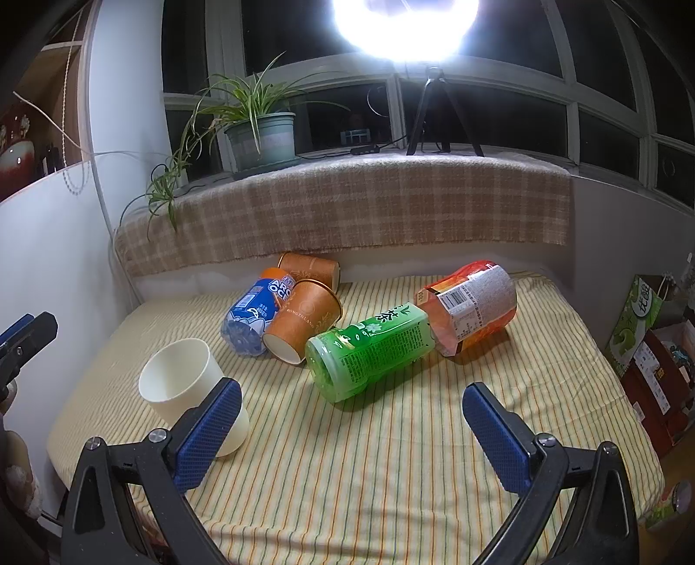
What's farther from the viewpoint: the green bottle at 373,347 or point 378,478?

green bottle at 373,347

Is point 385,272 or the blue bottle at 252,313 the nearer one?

blue bottle at 252,313

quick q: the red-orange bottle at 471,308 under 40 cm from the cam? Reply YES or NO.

YES.

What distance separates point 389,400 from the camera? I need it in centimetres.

24.1

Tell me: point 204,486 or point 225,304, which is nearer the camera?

point 204,486

